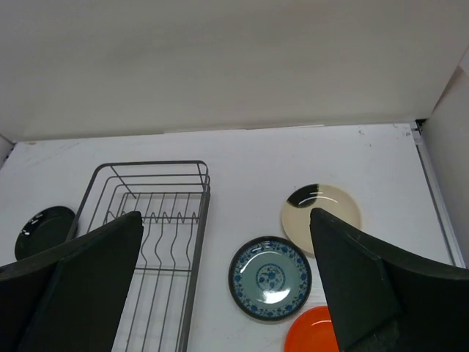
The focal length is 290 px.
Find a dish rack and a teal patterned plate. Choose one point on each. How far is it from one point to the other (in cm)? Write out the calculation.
Dish rack: pixel (168, 191), depth ≈ 68.2 cm
Teal patterned plate: pixel (269, 276), depth ≈ 53.6 cm
Offset in the image plane ≈ 26.7 cm
Depth offset = 68.2 − 53.6 = 14.6 cm
Straight-line distance = √(offset in the image plane² + depth offset²) = √(26.7² + 14.6²) = 30.4 cm
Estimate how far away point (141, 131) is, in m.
0.81
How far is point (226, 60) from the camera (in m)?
0.60
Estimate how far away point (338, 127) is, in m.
0.70
